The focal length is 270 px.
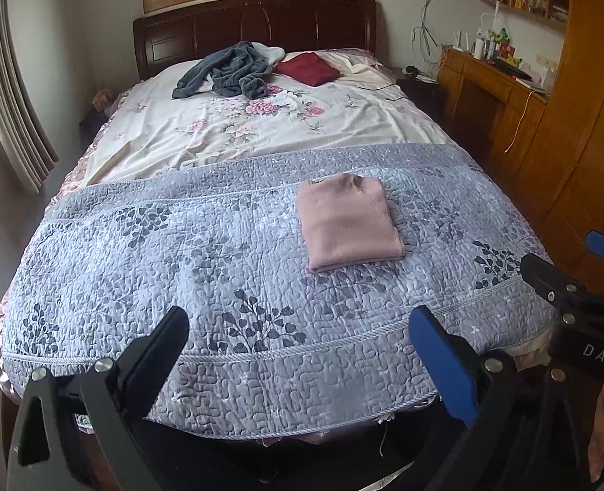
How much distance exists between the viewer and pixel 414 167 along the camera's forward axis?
2.659 ft

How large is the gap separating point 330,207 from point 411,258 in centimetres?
22.4

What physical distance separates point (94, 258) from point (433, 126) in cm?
137.3

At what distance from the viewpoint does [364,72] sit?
1.362m

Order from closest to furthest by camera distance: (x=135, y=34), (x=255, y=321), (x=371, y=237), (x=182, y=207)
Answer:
(x=255, y=321), (x=371, y=237), (x=182, y=207), (x=135, y=34)

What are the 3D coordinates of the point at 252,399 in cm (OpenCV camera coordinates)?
(-8.7, 27.6, 42.2)

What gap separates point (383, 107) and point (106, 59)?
6.791 ft

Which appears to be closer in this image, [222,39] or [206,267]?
[206,267]

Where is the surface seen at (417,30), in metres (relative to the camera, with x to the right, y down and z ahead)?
(0.995, -1.805, 1.592)

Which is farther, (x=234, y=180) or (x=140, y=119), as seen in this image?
(x=140, y=119)

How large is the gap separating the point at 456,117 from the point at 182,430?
2.598 metres

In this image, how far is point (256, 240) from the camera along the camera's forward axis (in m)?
0.653

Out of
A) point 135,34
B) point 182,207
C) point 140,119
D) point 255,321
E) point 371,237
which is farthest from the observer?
point 135,34

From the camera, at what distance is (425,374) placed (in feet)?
1.441

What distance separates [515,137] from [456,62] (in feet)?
2.917

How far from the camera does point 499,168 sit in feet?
5.037

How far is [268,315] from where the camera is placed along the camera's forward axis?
20.58 inches

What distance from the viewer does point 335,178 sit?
67.7cm

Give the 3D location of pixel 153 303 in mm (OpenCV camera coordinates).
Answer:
(-321, 128, 514)

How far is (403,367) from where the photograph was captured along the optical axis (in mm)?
450

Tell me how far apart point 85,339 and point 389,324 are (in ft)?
2.134

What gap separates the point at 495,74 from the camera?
4.191ft

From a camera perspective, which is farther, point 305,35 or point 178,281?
point 305,35
